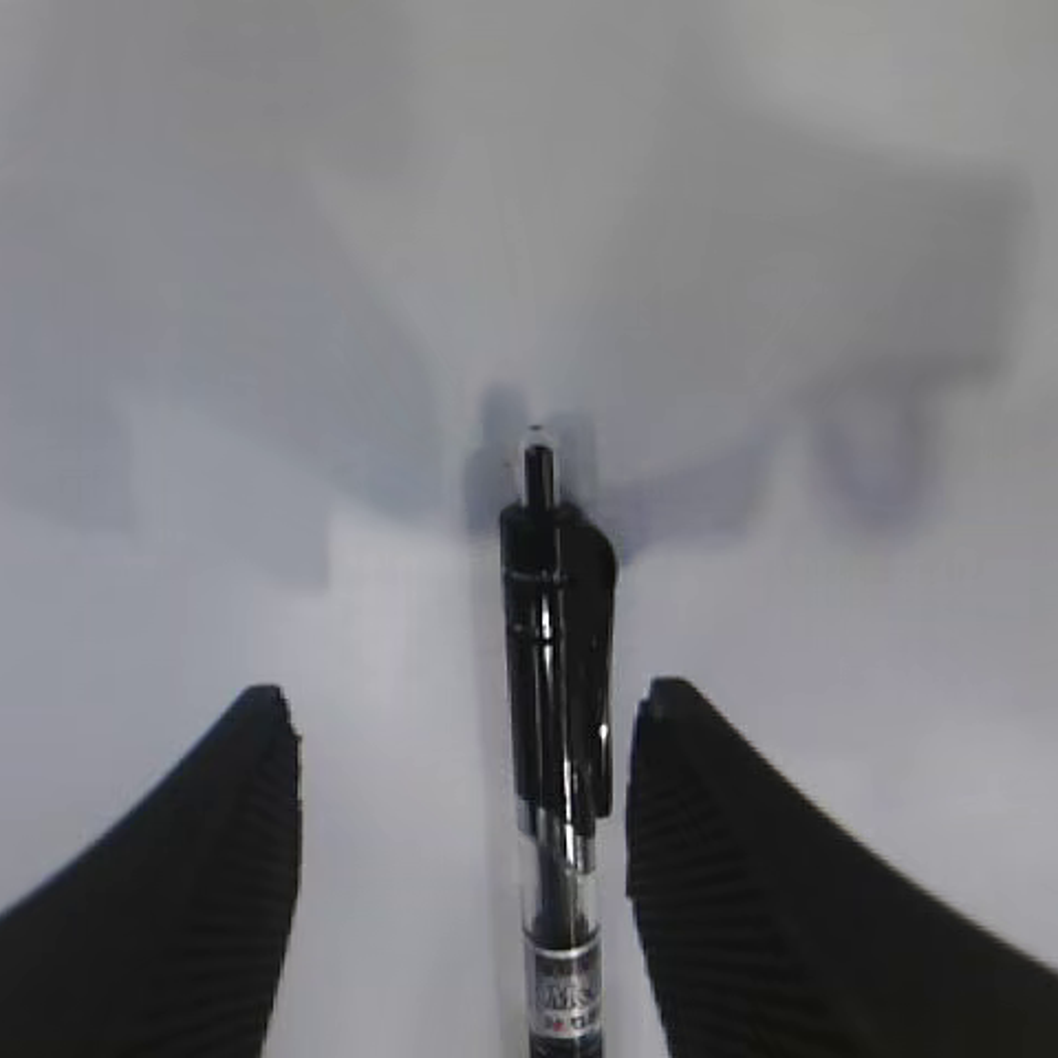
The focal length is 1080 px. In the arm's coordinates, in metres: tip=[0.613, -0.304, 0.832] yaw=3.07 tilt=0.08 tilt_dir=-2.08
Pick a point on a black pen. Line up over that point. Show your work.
Black pen: at (556, 728)
Spot straight below the gripper: (445, 576)
Offset right in the image ≈ 0.015 m
Offset up in the image ≈ -0.019 m
Image right, in the arm's axes = (cos(yaw), sin(yaw)) = (cos(3.07), sin(3.07)) = (-0.997, 0.072)
Image up, in the arm's axes = (-sin(yaw), cos(yaw)) = (-0.072, -0.997)
Move = offset right × image right + offset up × image up = 0.015 × (-0.997, 0.072) + (-0.019) × (-0.072, -0.997) = (-0.014, 0.020) m
Goal = tip + move = (0.613, -0.304) + (-0.014, 0.020) = (0.599, -0.284) m
Length of the move = √((-0.014)² + 0.020²) = 0.024 m
Lined up before the move (within 0.02 m)? 0.024 ≥ 0.02, so no
